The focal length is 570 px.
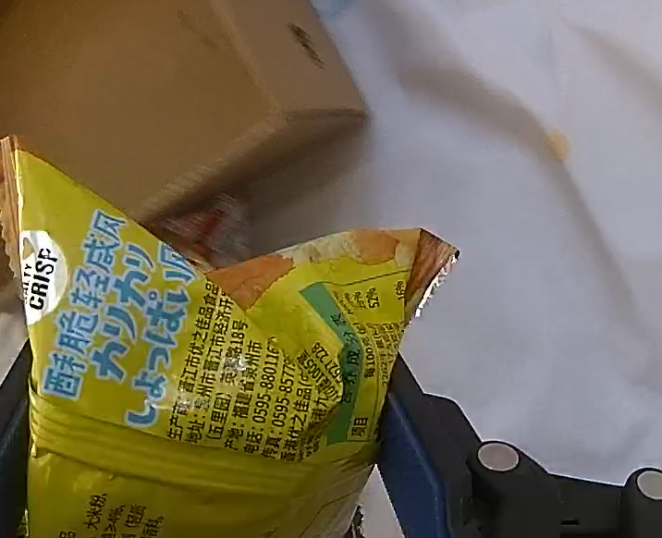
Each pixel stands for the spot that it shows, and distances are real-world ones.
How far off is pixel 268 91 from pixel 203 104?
12.1 centimetres

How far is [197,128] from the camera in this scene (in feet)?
0.862

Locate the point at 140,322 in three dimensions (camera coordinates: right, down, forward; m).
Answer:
(-0.029, 0.008, 0.084)

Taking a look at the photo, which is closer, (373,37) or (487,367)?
(487,367)

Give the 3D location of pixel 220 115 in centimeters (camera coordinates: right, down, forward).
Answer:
(-5.1, -7.2, 25.7)

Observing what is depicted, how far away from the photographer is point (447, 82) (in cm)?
21.3

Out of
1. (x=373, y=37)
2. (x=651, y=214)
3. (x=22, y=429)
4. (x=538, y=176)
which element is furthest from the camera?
(x=373, y=37)

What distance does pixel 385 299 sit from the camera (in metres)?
0.112

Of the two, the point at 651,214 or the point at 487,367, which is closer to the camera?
the point at 651,214

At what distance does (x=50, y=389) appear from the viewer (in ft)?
0.239

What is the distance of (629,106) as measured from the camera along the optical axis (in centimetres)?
17.1

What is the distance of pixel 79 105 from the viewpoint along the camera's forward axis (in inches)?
11.29

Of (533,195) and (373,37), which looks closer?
(533,195)

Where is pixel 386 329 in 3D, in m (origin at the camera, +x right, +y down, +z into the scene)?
(0.010, 0.011, 0.106)

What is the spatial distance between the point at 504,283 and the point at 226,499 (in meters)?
0.135

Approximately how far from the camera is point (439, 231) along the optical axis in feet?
0.684

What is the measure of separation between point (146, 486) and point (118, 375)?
0.70 inches

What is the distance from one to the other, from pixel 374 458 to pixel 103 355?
2.13 inches

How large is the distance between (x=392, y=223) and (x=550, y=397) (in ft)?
0.293

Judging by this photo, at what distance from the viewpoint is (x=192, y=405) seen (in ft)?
0.269

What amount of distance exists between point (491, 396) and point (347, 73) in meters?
0.142

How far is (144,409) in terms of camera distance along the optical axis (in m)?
0.079

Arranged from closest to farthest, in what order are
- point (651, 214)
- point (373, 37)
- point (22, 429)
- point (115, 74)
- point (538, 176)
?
point (22, 429), point (651, 214), point (538, 176), point (373, 37), point (115, 74)
